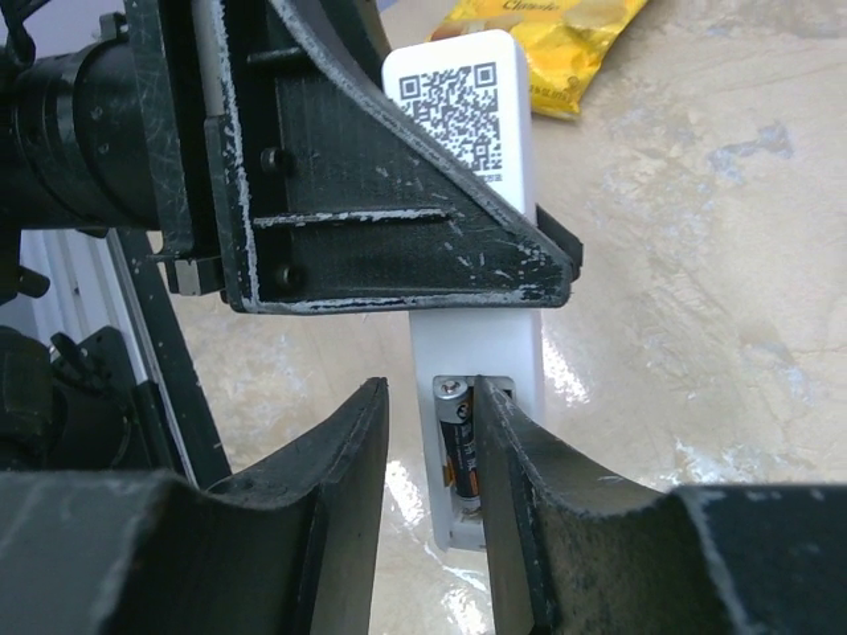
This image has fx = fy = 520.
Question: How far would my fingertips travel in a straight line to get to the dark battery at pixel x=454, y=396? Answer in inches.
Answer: Approx. 0.3 in.

